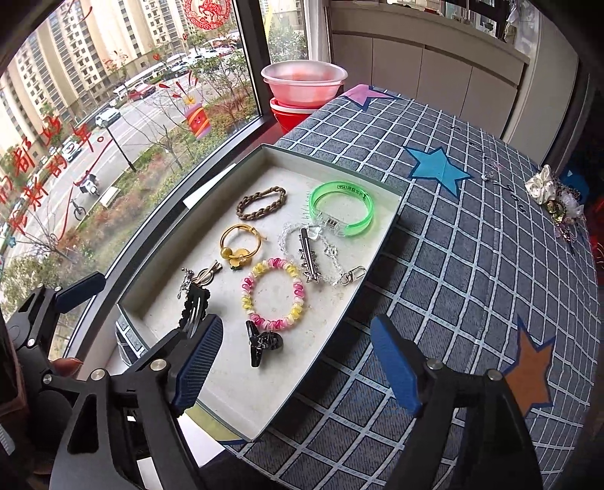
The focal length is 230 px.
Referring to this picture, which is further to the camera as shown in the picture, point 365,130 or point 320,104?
point 320,104

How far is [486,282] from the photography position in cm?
20.7

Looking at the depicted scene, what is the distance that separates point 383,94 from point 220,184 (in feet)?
1.635

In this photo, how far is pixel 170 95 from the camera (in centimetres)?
64.3

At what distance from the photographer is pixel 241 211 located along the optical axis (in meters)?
0.285

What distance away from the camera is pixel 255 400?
0.594 feet

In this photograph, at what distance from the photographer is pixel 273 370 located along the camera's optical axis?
194 mm

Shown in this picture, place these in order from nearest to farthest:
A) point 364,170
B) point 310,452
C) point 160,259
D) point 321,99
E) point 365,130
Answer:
point 310,452, point 160,259, point 364,170, point 365,130, point 321,99

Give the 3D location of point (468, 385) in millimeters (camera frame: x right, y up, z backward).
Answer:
(61, -46, -56)

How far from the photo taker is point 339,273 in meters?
0.232

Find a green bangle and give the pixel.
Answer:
[368, 213]

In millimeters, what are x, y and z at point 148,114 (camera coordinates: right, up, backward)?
(-552, 534, -613)

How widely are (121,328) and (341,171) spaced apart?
1.129 feet

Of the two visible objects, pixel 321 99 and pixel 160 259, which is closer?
pixel 160 259

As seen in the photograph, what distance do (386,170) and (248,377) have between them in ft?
1.038

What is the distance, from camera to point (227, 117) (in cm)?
96.2

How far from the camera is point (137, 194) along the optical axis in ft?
2.476

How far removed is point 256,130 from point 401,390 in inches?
49.82
